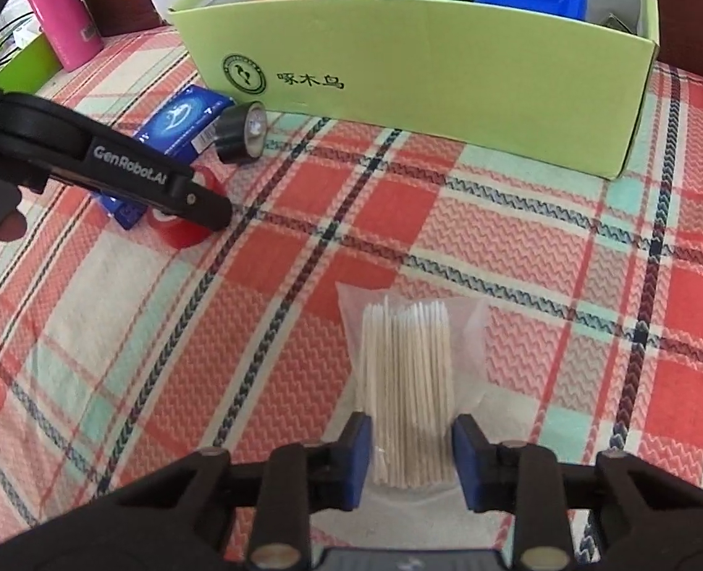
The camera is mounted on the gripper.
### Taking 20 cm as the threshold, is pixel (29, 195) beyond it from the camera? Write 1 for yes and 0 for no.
1

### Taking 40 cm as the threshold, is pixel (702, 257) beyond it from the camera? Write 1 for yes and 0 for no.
0

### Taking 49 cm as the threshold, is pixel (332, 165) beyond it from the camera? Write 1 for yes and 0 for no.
0

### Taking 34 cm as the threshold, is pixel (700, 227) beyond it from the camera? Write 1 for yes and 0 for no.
0

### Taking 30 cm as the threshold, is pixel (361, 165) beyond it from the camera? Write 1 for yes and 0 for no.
0

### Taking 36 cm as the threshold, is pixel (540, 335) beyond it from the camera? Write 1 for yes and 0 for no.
0

